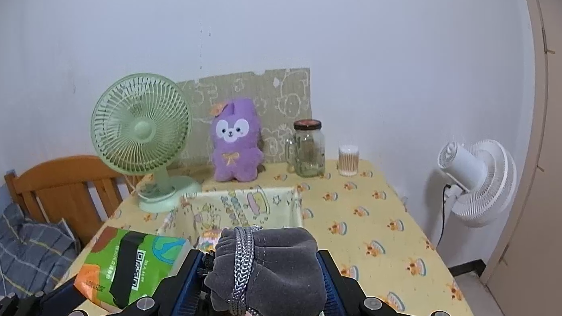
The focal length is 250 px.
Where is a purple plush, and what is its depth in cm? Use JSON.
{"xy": [237, 156], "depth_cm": 63.0}
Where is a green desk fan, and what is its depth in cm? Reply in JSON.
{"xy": [141, 120], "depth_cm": 42.1}
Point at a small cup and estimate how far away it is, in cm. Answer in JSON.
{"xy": [348, 152], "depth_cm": 60.1}
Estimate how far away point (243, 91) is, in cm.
65.7
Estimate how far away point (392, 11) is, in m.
0.503
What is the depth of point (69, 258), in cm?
75.2
